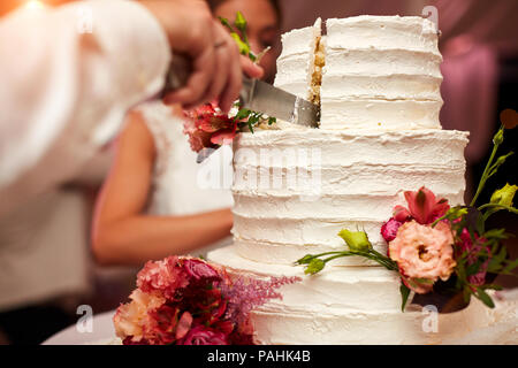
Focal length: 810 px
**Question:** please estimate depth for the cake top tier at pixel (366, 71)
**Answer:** 78.0cm.

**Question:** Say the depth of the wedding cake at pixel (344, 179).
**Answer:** 75.4cm.

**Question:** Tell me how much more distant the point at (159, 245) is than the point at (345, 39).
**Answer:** 36.5cm.

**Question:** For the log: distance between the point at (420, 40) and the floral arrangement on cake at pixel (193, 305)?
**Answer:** 34.0cm.

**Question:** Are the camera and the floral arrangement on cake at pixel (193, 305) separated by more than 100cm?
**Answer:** Nope.

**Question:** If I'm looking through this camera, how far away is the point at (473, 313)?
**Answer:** 78.9cm.

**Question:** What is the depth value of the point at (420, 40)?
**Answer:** 79.8cm.

